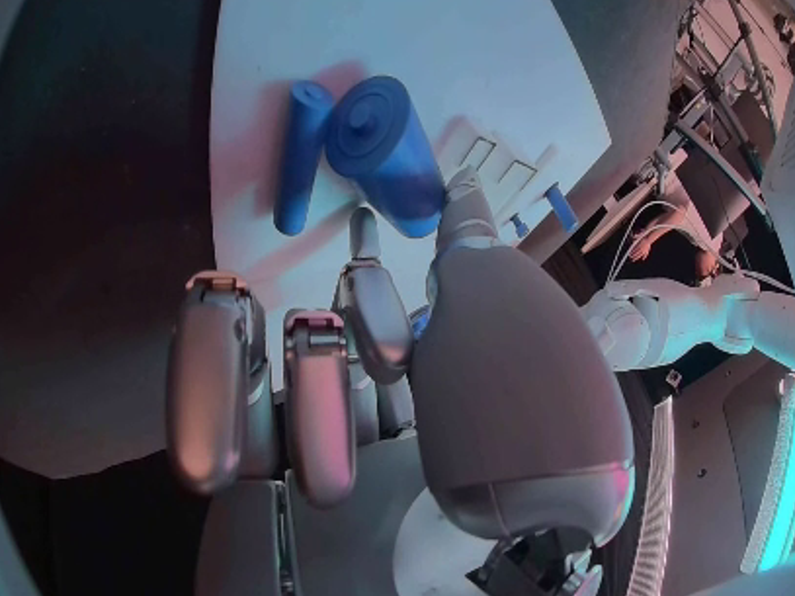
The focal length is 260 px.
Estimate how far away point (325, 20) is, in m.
0.064
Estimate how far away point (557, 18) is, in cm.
10.0
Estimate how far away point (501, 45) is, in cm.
10.2
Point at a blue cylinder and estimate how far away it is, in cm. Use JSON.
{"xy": [309, 106], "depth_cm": 7.2}
